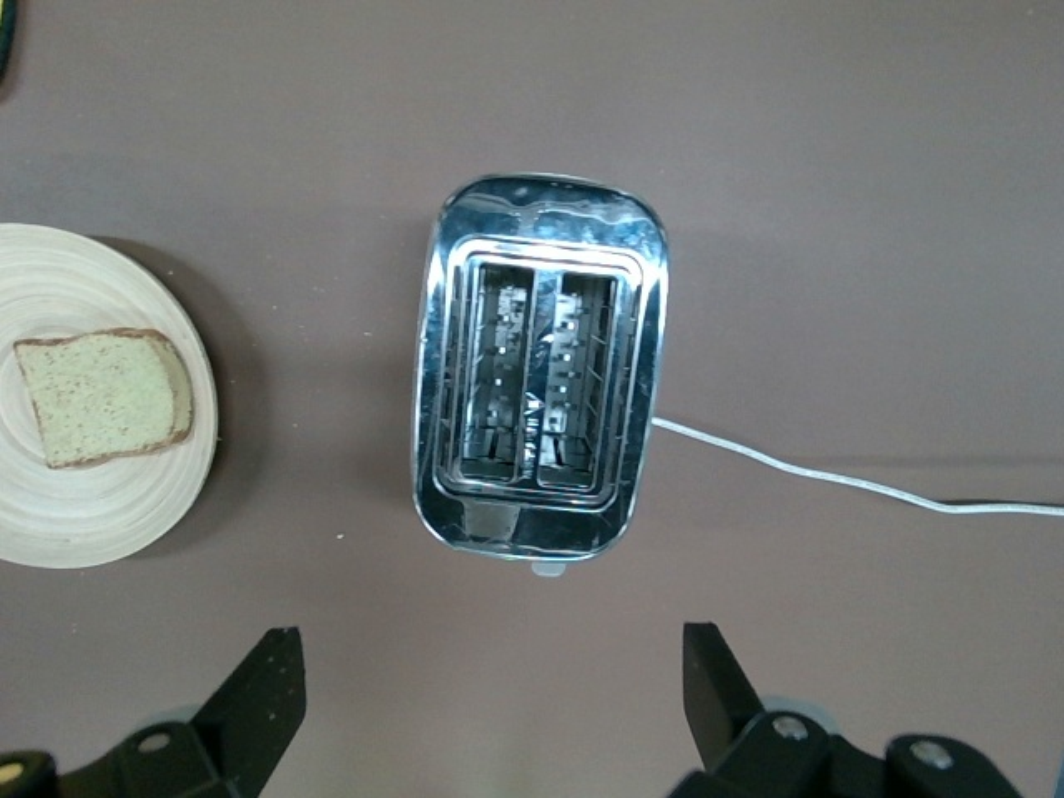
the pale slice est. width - 142 mm
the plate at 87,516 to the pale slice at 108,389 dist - 124 mm
